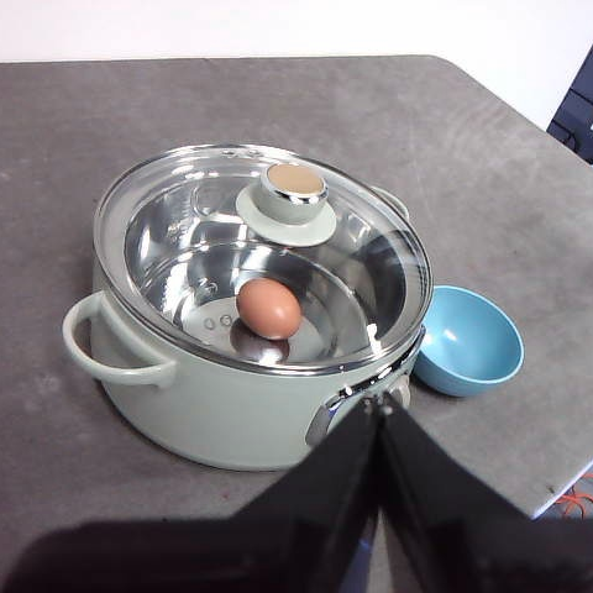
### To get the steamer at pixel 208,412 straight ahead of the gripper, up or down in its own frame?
Down

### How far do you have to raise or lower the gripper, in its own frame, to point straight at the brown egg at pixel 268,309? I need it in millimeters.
89 millimeters down

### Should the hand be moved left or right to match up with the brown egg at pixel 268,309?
Left

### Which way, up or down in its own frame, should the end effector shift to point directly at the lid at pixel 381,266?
Down

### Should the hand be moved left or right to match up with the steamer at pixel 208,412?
Left

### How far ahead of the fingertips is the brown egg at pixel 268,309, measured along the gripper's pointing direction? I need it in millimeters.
~296 millimeters

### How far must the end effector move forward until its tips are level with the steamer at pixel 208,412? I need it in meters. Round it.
~0.20 meters

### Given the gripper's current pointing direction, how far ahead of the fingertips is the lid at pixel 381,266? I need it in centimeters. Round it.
~35 centimeters

